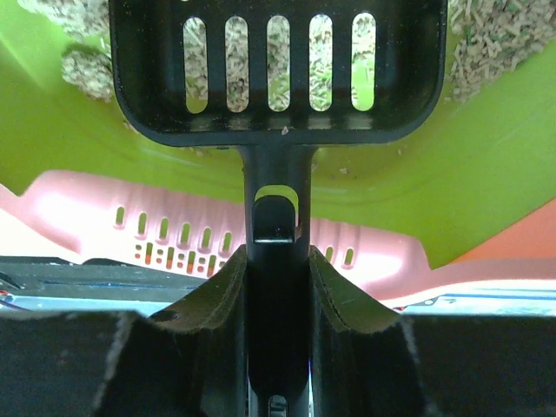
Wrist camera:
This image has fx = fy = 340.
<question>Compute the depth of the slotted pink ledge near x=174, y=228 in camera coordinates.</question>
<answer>196 mm</answer>
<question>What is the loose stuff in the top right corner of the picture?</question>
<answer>Pale, grainy litter-like bits</answer>
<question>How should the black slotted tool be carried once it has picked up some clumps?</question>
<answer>Grip it firmly by the handle and keep its head level so nothing spills over the edge.</answer>
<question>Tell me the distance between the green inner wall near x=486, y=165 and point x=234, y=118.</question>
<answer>142 mm</answer>
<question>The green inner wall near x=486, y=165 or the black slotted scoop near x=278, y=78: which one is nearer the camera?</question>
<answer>the black slotted scoop</answer>
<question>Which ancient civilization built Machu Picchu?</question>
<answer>The Inca</answer>
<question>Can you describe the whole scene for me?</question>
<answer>A gripper holds a black slotted scoop by its handle over a green container. Pale, grainy litter-like material lies inside the container, some of it in clumps. A pink piece with rows of small slots runs across the view behind the handle.</answer>
